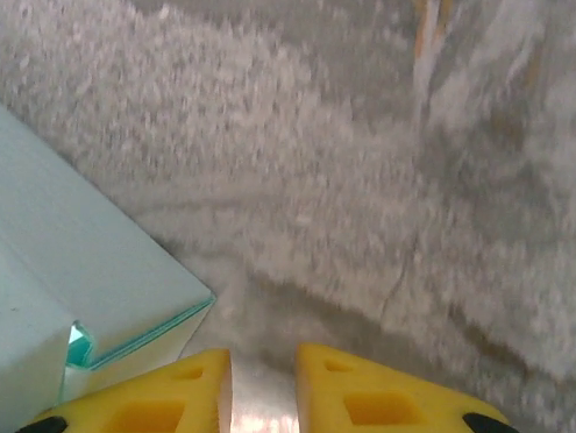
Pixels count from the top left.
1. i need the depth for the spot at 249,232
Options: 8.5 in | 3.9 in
3.9 in
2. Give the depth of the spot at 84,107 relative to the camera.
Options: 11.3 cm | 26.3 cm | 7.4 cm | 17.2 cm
11.3 cm
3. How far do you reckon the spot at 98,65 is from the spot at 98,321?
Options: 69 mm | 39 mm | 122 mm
69 mm
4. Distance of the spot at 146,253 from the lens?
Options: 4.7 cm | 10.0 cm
10.0 cm
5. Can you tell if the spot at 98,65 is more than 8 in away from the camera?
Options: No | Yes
No
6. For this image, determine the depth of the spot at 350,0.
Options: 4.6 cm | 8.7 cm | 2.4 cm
8.7 cm
